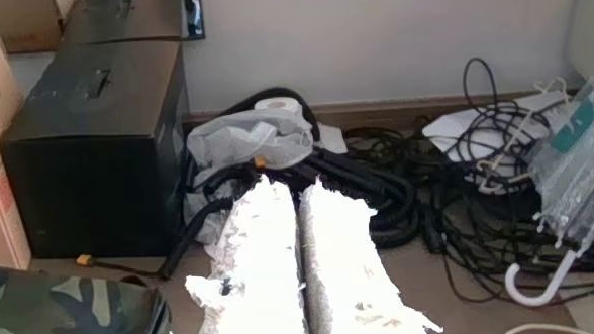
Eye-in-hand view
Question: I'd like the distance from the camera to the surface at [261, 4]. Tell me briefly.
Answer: Maybe 4.4 feet.

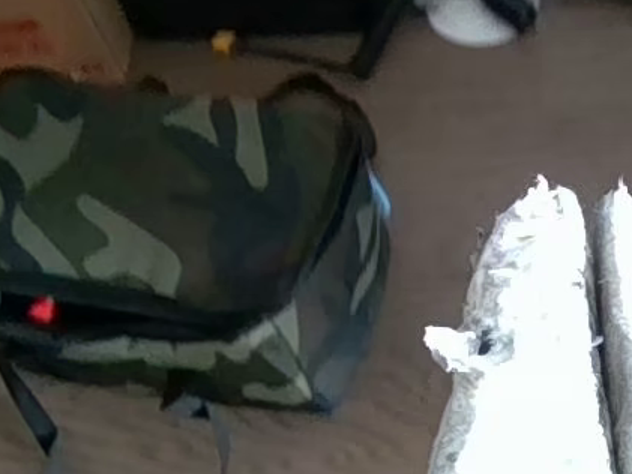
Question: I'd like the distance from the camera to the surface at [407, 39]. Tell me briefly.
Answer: Maybe 3.4 feet.

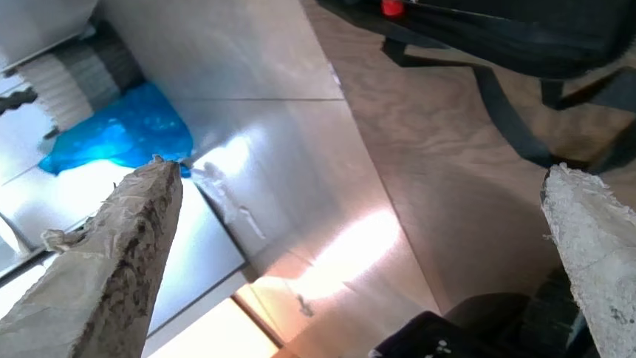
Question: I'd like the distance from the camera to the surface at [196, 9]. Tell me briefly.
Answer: Maybe 3.6 feet.

